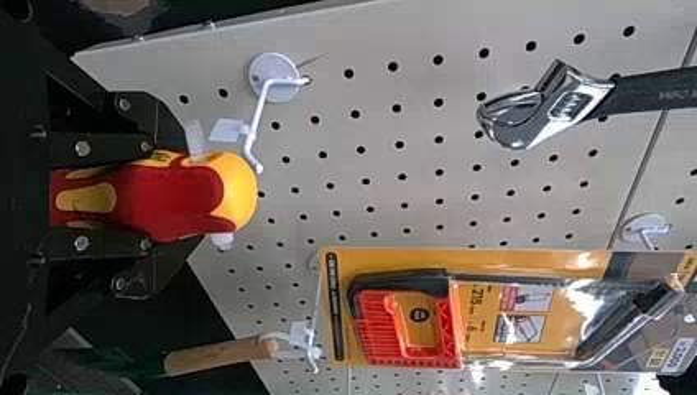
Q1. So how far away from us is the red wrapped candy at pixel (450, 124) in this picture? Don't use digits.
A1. No red wrapped candy in this image.

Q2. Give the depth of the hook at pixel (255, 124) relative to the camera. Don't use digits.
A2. Eight inches.

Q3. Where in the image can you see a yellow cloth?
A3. No yellow cloth in view.

